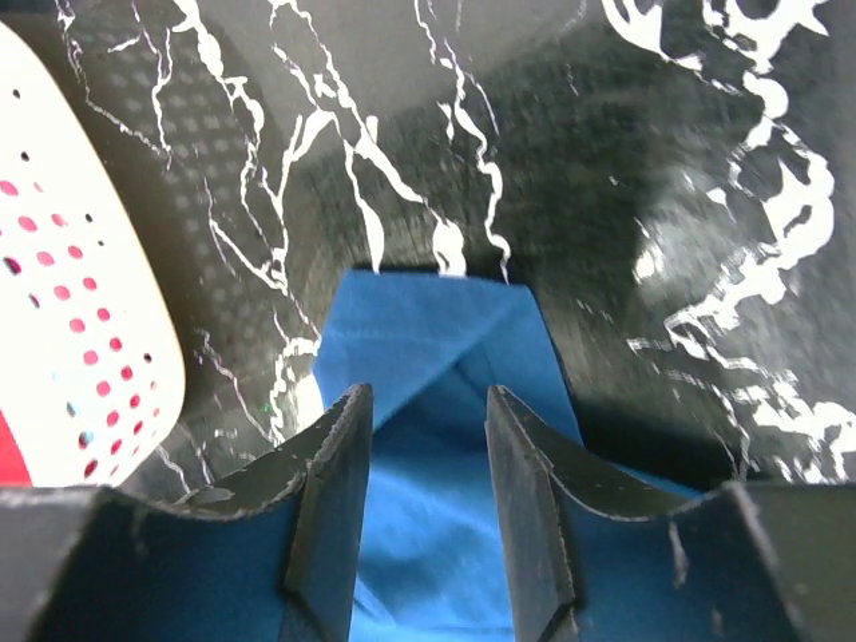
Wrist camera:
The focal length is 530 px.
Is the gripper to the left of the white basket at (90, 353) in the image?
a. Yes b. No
b. No
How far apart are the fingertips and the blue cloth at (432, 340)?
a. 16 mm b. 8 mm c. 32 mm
c. 32 mm
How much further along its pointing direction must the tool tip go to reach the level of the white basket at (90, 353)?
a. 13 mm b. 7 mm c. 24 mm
c. 24 mm
